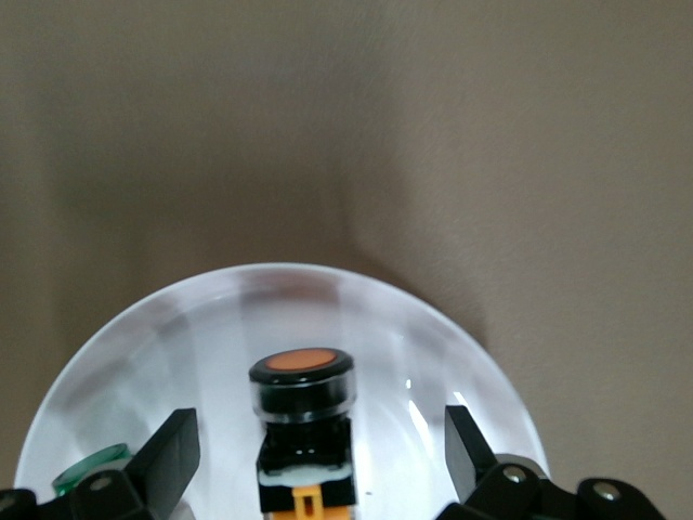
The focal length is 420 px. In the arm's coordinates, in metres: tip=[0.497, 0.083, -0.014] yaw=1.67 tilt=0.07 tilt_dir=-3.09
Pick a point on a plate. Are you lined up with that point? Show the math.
Plate: at (181, 349)
Spot straight below the gripper: (321, 414)
Error right in the image ≈ -0.047 m
Error up in the image ≈ 0.031 m
Image right, in the arm's axes = (cos(yaw), sin(yaw)) = (cos(1.67), sin(1.67)) = (-0.099, 0.995)
Image up, in the arm's axes = (-sin(yaw), cos(yaw)) = (-0.995, -0.099)
Move = error right × image right + error up × image up = -0.047 × (-0.099, 0.995) + 0.031 × (-0.995, -0.099) = (-0.026, -0.050) m
New position = tip + move = (0.497, 0.083) + (-0.026, -0.050) = (0.471, 0.033) m
Length of the move = √((-0.026)² + (-0.050)²) = 0.056 m
Lined up (within 0.02 m)? 0.056 ≥ 0.02, so no
